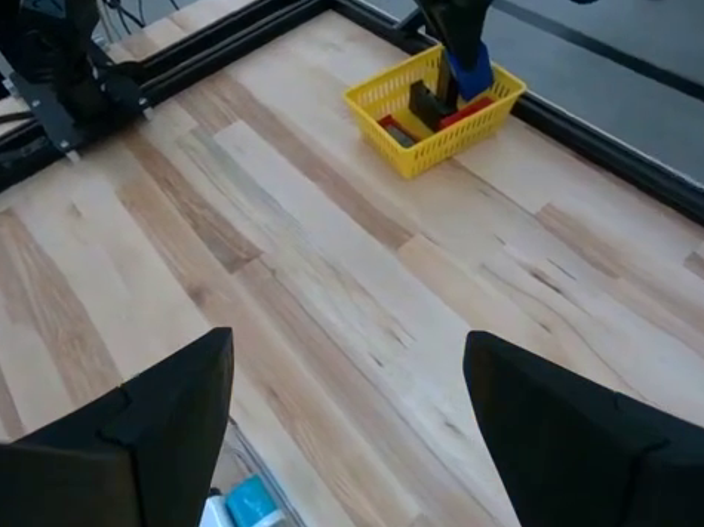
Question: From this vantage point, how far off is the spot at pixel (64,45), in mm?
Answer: About 483 mm from the camera.

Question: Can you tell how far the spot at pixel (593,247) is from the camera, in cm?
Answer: It's roughly 46.1 cm from the lens.

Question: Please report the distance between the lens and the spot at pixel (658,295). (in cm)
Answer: About 43.3 cm from the camera.

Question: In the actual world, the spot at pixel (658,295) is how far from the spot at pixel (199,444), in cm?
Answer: Looks like 45.4 cm.

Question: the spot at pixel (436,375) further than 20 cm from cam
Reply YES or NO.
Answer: YES

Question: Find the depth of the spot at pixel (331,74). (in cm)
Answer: 62.2 cm or so.

